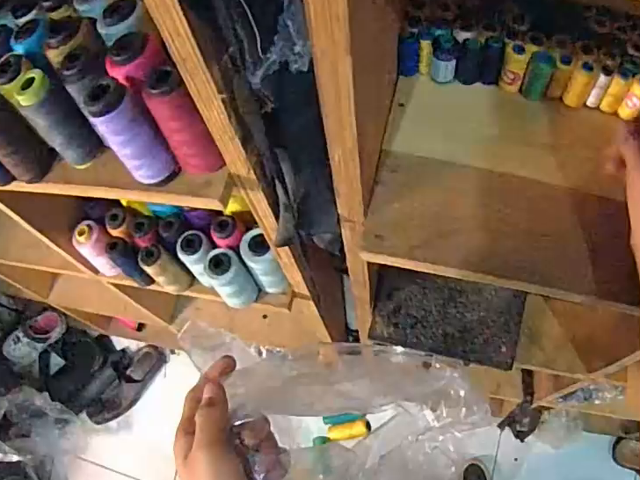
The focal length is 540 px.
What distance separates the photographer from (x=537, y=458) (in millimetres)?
1179

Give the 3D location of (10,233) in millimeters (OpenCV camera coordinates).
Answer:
(-586, -33, 904)

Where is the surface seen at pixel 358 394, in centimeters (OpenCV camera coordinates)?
(3.2, 13.0, 44.2)

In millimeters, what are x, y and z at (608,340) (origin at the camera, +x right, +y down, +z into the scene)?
(401, 131, 666)

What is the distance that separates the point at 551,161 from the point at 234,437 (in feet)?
1.22

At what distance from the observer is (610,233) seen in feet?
1.44

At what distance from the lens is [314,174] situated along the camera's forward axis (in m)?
0.43

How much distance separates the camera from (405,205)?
477 mm

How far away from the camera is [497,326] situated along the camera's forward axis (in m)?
0.69

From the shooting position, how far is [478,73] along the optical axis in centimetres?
50.2

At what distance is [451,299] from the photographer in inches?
28.28

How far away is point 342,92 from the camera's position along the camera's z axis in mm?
320

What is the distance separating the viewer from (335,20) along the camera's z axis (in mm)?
264
